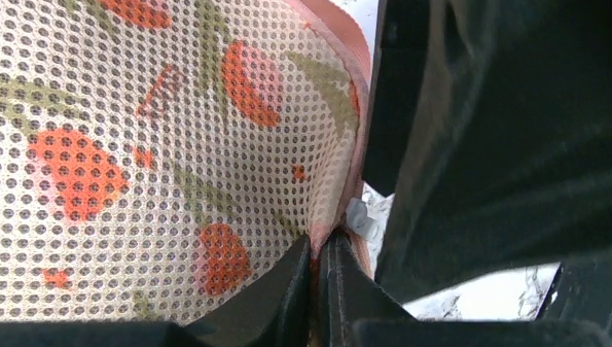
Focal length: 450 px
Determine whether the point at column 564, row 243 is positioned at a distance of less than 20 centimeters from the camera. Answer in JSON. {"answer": true}
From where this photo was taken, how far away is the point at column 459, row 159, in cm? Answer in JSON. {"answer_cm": 7.9}
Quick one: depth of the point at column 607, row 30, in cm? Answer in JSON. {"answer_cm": 6.0}
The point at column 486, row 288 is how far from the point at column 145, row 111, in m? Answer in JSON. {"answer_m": 0.171}
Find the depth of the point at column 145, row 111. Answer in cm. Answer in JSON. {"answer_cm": 14.1}
